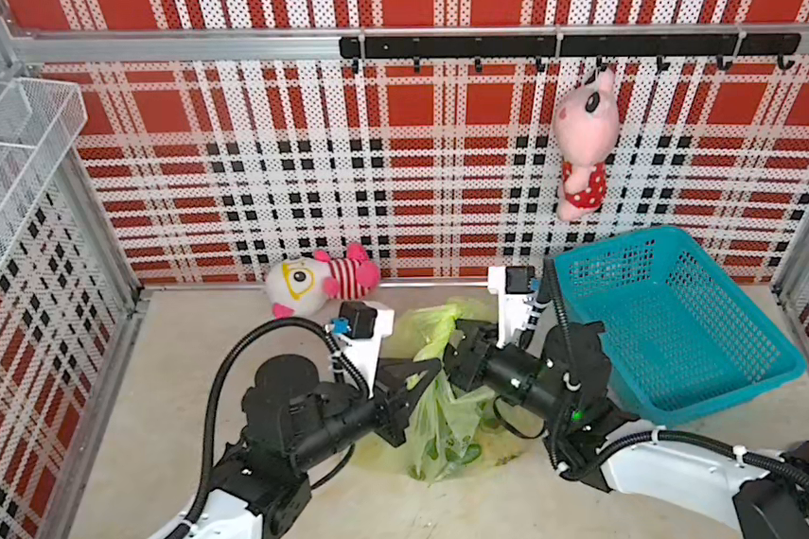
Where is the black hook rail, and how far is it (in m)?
(720, 47), 0.894 m
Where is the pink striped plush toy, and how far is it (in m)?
(349, 279), 1.166 m
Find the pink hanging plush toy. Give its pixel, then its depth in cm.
(584, 120), 92.1 cm
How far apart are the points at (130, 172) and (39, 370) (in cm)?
33.4
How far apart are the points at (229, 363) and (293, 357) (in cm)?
9.9
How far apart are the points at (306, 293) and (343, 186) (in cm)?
18.5
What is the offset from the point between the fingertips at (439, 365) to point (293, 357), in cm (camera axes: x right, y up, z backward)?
-13.5, 0.9, 13.3
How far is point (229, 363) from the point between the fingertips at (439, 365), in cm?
22.3
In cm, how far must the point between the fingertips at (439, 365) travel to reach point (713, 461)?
30.5
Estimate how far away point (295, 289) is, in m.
1.135
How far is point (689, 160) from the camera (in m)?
1.090
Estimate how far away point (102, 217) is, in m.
1.144
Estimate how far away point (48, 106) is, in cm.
96.8
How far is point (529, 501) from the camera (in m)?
0.969
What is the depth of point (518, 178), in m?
1.128
